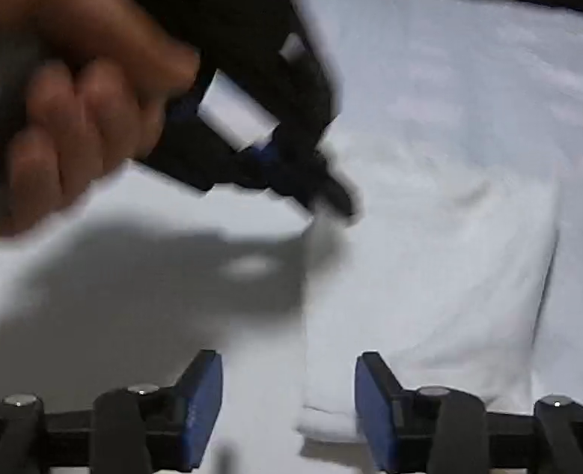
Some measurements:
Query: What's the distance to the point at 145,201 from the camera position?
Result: 37.6 centimeters
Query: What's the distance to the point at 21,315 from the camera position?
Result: 26.7 centimeters
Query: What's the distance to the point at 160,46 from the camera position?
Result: 17.3 centimeters
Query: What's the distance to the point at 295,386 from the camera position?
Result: 22.8 centimeters
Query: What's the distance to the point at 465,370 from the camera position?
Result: 22.8 centimeters
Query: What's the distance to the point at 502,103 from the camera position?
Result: 60.3 centimeters
